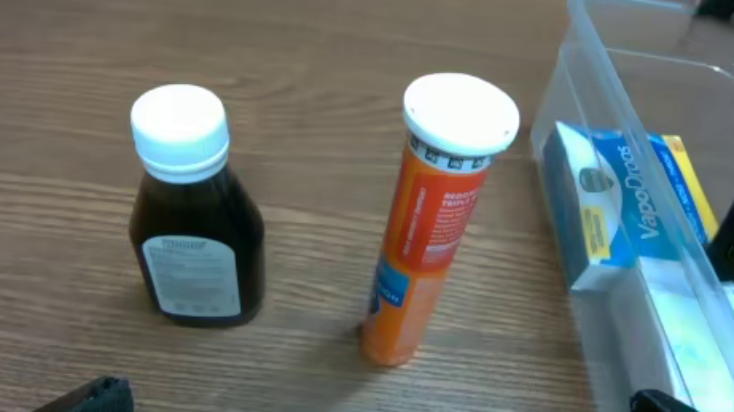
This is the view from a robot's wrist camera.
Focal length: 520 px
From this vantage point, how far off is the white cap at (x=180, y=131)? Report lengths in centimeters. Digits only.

16.2

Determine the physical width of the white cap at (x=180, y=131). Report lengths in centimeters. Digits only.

2.9

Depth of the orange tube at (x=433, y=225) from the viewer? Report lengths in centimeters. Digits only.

16.6

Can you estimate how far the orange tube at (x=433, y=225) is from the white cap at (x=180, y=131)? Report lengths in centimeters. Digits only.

8.5

